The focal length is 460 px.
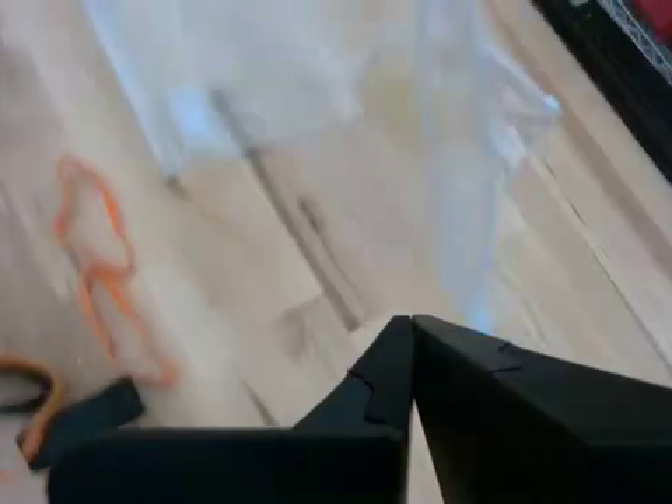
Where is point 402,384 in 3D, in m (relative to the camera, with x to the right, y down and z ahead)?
(0.011, 0.021, 0.071)

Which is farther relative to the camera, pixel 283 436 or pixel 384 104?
pixel 384 104

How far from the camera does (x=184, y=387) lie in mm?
253

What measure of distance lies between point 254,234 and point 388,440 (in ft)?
0.867

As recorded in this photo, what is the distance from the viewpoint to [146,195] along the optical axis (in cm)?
28.8

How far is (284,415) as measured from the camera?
0.852 feet

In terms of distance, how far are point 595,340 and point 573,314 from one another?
25 mm

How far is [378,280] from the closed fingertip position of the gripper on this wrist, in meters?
0.195

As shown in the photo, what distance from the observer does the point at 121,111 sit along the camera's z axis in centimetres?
30.4

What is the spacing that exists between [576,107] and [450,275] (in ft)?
0.766

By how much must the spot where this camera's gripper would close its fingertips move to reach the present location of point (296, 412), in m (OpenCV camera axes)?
(-0.040, 0.073, 0.153)

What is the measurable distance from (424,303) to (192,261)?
0.496ft

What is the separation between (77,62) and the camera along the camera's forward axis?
0.309 metres

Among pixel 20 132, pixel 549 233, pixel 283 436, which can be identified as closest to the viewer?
pixel 283 436

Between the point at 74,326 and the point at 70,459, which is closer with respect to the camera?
the point at 70,459

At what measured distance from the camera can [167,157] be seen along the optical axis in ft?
0.984

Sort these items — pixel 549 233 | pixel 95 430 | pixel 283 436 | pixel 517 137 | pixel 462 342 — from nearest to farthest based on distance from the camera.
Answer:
pixel 283 436 < pixel 462 342 < pixel 95 430 < pixel 549 233 < pixel 517 137

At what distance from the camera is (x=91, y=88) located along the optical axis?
305mm

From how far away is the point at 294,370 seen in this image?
0.269 m

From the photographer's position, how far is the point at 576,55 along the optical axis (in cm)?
43.9

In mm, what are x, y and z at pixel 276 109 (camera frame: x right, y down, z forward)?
(-42, -103, 333)

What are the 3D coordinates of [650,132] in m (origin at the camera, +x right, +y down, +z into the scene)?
(0.304, -0.116, 0.417)

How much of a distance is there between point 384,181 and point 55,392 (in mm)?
235

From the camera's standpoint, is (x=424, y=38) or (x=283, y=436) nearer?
(x=283, y=436)

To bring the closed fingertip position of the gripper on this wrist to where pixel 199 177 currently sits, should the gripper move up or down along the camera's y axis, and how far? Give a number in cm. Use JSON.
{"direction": "up", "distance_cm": 6.8}

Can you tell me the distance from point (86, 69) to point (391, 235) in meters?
0.230

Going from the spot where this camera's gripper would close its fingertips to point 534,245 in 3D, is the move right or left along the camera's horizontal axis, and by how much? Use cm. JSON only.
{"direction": "right", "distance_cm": 13.6}
